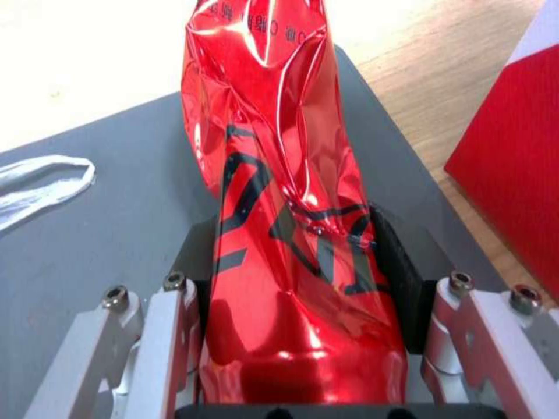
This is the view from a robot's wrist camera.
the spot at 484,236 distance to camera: 12.8 cm.
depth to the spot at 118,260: 12.1 cm.
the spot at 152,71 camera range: 17.5 cm.
